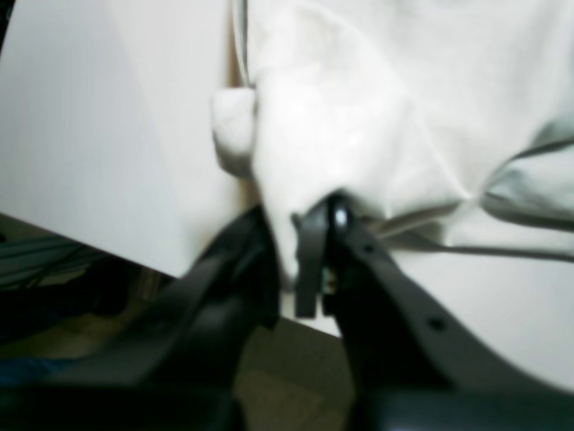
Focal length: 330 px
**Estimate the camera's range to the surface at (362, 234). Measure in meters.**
0.096

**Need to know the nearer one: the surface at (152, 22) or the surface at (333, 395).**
surface at (152, 22)

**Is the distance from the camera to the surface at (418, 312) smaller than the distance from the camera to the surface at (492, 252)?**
yes

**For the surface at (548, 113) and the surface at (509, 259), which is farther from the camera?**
surface at (509, 259)

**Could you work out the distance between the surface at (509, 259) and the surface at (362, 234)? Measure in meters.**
0.115

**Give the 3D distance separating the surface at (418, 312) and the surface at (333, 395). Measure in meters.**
1.002

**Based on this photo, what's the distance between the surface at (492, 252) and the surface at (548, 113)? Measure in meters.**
0.069

